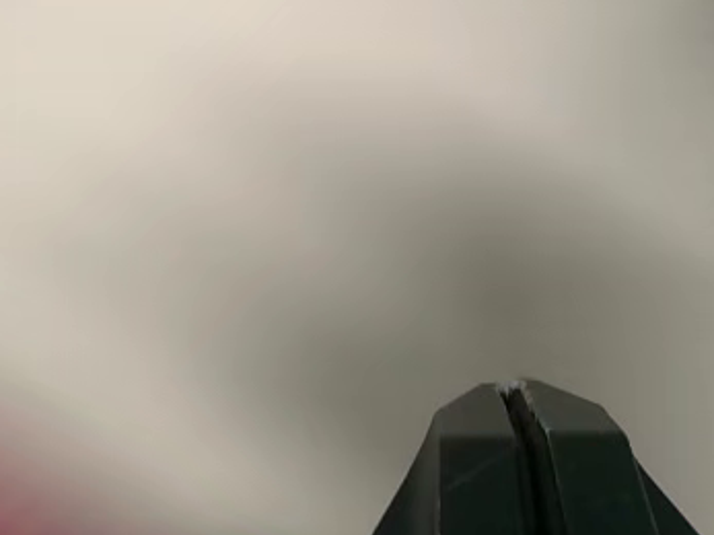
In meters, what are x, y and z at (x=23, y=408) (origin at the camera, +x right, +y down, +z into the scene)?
(-0.050, 0.022, 0.127)

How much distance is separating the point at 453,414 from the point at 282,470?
49 mm

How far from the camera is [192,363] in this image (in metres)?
0.13

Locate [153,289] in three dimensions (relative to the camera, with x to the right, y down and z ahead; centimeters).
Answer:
(-3.3, 0.4, 13.9)

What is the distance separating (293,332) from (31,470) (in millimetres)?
44

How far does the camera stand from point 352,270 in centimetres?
13.9

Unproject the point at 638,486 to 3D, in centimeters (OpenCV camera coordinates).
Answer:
(2.4, 1.9, 6.6)

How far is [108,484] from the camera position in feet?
0.40

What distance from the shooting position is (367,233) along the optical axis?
0.14m

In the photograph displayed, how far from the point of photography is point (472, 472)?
2.68 inches

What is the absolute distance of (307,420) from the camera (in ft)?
0.41

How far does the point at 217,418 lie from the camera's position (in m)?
0.13

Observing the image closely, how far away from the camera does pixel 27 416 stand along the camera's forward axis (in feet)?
0.41

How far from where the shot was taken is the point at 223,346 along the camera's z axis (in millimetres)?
133

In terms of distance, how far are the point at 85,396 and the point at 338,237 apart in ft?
0.16
